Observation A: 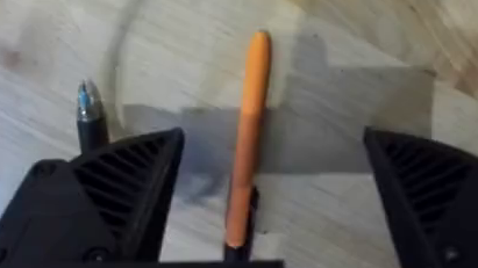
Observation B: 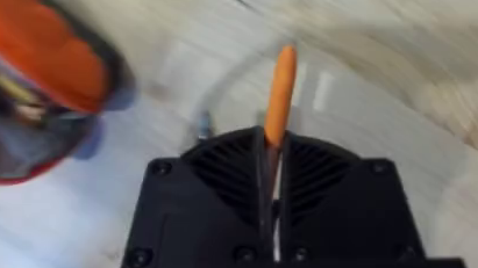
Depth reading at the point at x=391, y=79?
Its depth is about 27.6 centimeters.
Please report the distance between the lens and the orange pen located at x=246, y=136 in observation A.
About 20.3 centimeters.
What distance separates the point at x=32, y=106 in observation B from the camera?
It's 28.9 centimeters away.
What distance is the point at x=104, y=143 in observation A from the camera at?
The camera is 21.9 centimeters from the point at x=104, y=143 in observation A.
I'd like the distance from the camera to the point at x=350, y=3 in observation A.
I'd say 18.1 centimeters.
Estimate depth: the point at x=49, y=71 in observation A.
The depth is 21.3 centimeters.
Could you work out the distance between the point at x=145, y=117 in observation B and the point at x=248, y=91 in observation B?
I get 7.6 centimeters.
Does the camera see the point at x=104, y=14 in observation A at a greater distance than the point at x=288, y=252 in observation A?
Nope
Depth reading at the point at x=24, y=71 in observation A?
About 21.4 centimeters.
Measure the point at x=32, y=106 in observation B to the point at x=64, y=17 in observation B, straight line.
Around 6.4 centimeters, point to point.
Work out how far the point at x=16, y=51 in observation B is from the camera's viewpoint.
Looks like 22.1 centimeters.
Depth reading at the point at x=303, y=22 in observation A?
It's roughly 18.7 centimeters from the lens.
